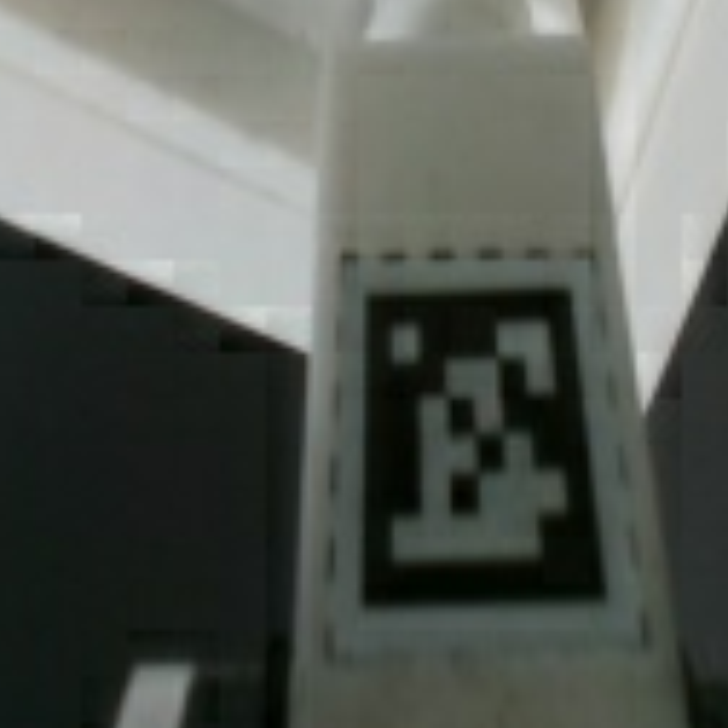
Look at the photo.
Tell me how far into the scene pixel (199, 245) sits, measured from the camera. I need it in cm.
The camera is 19.5 cm from pixel (199, 245).
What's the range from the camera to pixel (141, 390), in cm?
It's about 24.6 cm away.
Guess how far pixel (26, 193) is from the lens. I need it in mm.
Estimated at 192 mm.
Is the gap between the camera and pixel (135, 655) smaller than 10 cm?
No.
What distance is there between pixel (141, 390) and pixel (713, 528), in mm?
Around 162 mm.
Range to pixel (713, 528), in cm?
Around 26.1 cm.
